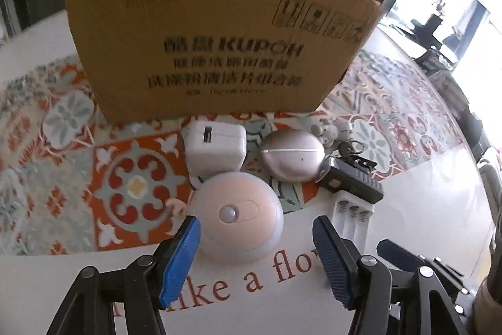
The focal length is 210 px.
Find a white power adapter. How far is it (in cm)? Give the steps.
Pixel: (215, 147)
Edge pixels: (184, 148), (246, 148)
Span in the image = 246 − 184 = 62 px
Physical span ≈ 4.4 cm
Distance from the camera = focal length × physical span ÷ span in the image = 210 × 4.4 ÷ 62 = 14.9 cm
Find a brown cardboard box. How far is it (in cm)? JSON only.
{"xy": [179, 29], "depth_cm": 10.8}
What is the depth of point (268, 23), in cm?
12.0
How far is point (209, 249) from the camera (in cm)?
13.3
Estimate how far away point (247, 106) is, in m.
0.209
